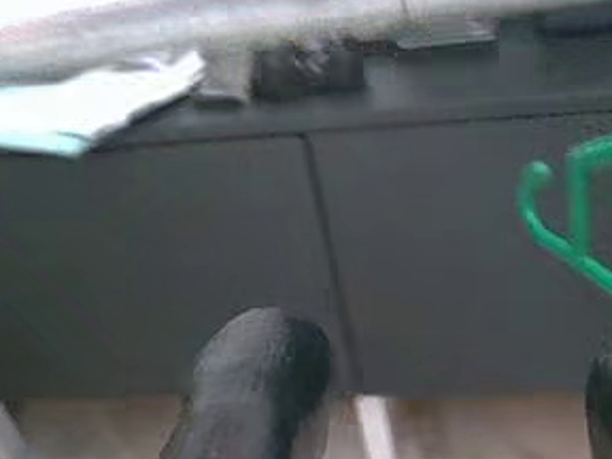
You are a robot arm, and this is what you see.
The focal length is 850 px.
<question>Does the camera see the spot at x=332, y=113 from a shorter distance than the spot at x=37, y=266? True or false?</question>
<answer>true</answer>
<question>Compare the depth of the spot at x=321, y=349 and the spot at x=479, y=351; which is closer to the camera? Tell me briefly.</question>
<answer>The spot at x=321, y=349 is nearer the lens.</answer>
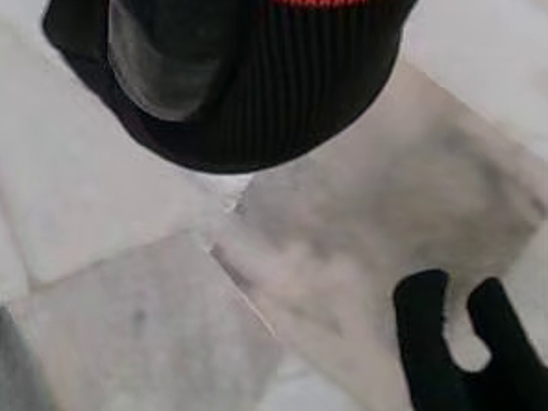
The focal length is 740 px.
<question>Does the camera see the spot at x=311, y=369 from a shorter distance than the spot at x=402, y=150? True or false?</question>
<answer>false</answer>
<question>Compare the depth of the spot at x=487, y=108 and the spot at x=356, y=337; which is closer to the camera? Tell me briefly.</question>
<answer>The spot at x=487, y=108 is nearer the lens.</answer>
